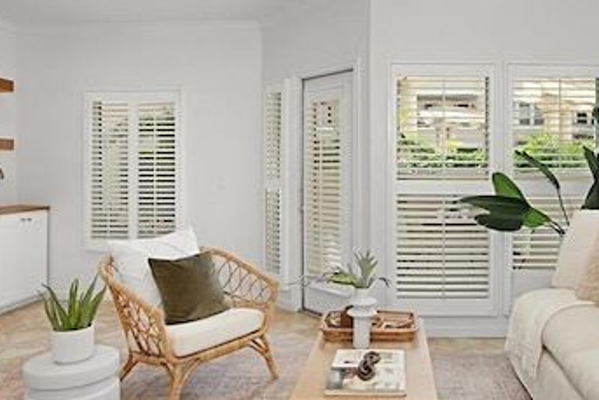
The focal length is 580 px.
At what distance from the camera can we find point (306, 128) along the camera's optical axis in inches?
209

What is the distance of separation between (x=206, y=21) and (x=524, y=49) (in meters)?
3.13

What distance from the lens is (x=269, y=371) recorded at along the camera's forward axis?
377cm

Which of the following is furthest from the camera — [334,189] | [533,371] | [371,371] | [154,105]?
[154,105]

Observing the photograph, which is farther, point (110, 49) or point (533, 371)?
point (110, 49)

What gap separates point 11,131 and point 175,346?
13.5 ft

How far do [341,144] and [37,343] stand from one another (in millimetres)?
2845

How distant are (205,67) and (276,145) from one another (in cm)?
116

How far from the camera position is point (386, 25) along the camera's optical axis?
177 inches

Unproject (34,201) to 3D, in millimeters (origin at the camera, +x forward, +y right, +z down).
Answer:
(6297, -2699, 19)

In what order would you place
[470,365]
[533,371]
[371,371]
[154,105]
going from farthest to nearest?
1. [154,105]
2. [470,365]
3. [533,371]
4. [371,371]

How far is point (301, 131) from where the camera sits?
5.35m

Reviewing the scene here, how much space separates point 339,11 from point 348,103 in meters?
0.78

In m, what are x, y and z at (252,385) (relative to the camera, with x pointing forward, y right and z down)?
(3.59, -0.28, 1.14)

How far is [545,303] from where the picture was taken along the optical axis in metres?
3.20

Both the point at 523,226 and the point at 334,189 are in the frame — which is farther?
the point at 334,189

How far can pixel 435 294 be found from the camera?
451 cm

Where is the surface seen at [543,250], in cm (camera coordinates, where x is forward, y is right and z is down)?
(442, 196, 41)

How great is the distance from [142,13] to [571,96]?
396cm

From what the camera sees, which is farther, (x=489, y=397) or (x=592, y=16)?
(x=592, y=16)

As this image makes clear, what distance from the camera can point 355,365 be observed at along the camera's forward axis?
8.14 ft

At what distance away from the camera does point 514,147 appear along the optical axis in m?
4.42

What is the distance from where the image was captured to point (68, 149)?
6.20m
